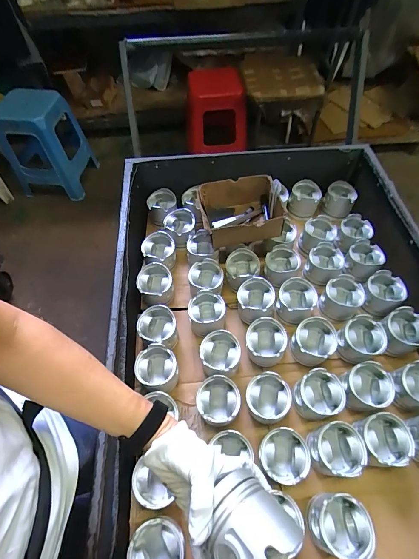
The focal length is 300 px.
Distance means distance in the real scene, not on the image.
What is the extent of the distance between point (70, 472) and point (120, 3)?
1772 millimetres

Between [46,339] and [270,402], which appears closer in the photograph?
[46,339]

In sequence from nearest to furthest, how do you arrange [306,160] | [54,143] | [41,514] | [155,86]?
1. [41,514]
2. [306,160]
3. [54,143]
4. [155,86]

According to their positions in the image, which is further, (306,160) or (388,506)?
(306,160)

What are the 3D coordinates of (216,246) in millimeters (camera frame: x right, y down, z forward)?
(19, -91, 824)

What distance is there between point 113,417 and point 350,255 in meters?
0.739

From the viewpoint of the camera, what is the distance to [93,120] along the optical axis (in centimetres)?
188.5

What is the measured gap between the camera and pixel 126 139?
191.6 centimetres

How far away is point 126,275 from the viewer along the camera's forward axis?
696mm

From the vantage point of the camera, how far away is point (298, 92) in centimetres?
151.4

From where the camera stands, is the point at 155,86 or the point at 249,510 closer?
the point at 249,510

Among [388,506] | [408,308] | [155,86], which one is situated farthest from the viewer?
[155,86]

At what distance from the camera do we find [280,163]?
3.108ft

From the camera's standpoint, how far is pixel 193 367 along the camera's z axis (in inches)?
29.49

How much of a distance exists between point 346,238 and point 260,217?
0.259 meters

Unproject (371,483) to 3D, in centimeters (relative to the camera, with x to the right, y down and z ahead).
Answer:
(33.7, 42.4, 63.1)

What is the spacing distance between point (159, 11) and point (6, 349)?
73.16 inches

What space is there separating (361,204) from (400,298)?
1.285 feet

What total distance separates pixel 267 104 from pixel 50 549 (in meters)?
1.723

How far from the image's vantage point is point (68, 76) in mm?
1724

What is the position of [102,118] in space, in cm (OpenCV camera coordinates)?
(-65.1, -97.8, 185.2)

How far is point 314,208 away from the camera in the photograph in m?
0.950

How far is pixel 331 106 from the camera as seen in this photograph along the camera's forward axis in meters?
2.188
